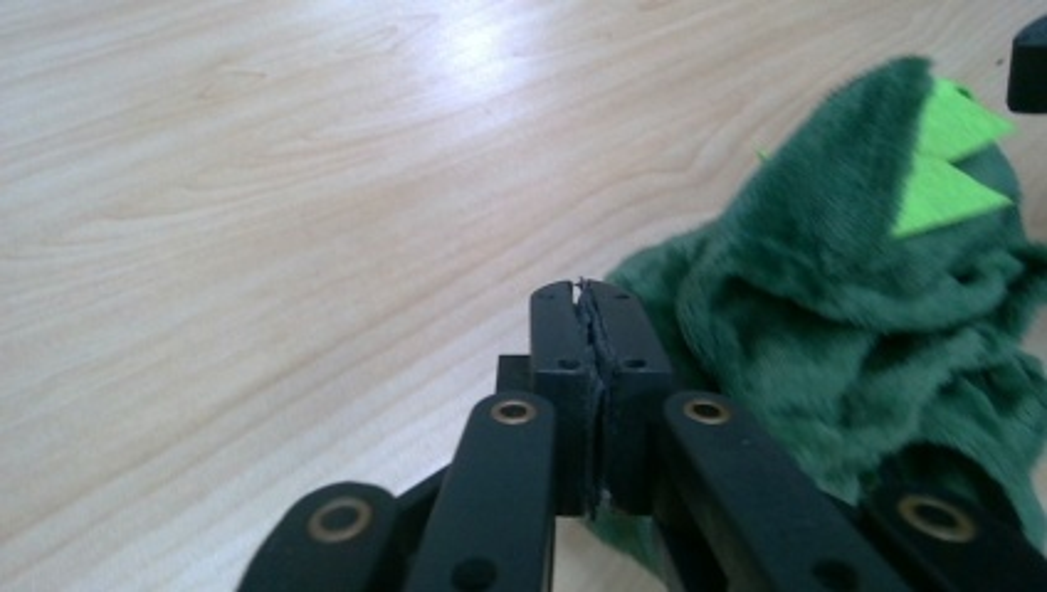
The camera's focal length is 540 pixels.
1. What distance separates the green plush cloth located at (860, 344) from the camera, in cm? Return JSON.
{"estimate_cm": 14.3}
